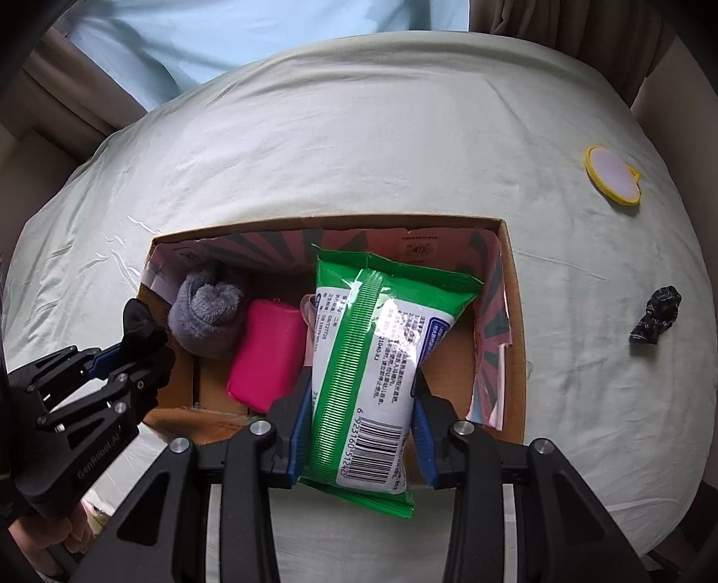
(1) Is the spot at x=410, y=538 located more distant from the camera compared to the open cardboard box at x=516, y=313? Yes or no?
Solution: yes
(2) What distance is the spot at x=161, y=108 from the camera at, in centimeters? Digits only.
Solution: 50.2
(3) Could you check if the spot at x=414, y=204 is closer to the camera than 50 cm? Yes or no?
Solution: yes
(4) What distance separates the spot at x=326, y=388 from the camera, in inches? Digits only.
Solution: 4.0
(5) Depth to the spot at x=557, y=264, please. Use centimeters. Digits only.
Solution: 24.5
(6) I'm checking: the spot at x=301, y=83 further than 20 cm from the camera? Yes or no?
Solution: yes
